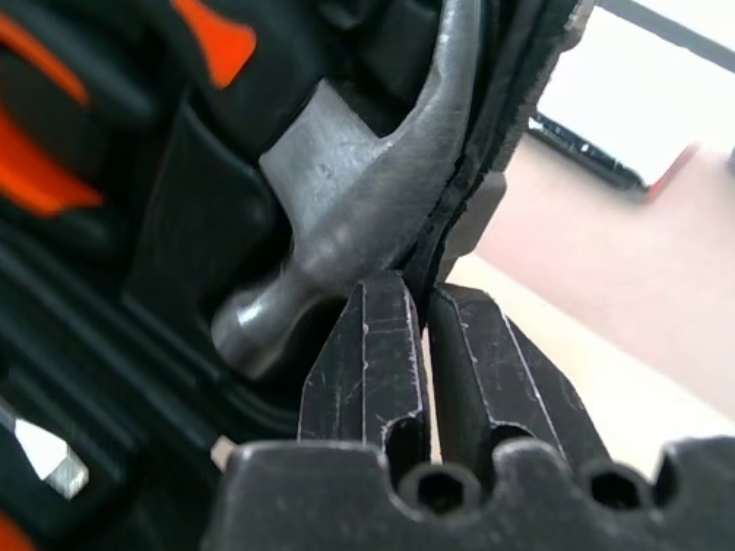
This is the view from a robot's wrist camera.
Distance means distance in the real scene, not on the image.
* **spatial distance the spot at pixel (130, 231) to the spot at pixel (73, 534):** 0.07 meters
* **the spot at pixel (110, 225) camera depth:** 0.14 meters
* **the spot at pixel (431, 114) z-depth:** 0.07 meters
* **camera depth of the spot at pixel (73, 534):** 0.13 meters
